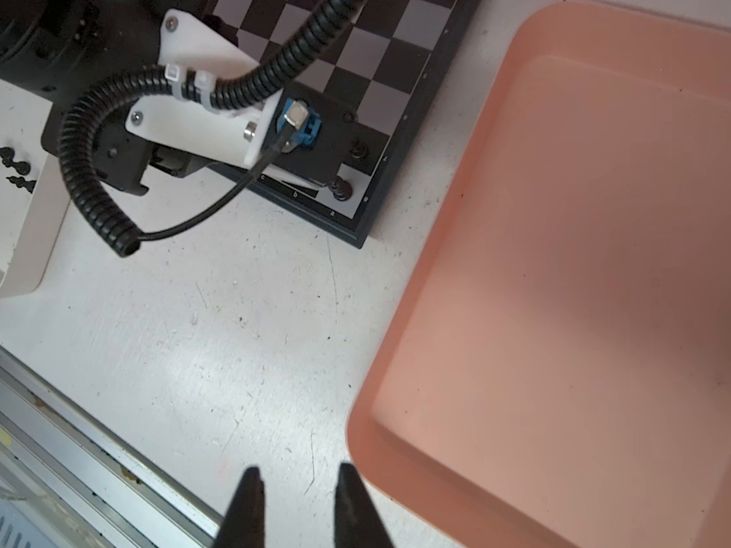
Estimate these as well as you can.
The camera's distance to the pink tray located at (640, 269) is greater than its distance to pixel (17, 47) by 0.147 meters.
The camera's distance to the white tray located at (30, 262) is greater than its distance to pixel (229, 114) by 0.165 meters.
The camera's distance to pixel (1, 261) is greater than its distance to pixel (674, 11) by 0.066 meters.
The camera's distance to pixel (169, 251) is greater than its distance to pixel (499, 100) by 0.046 meters.
The board located at (396, 27) lies at roughly 0.283 meters from the camera.
In camera coordinates, pixel (208, 383) has a depth of 0.312 meters.
The vector from pixel (229, 114) to the board located at (396, 27) has a length of 0.173 meters.
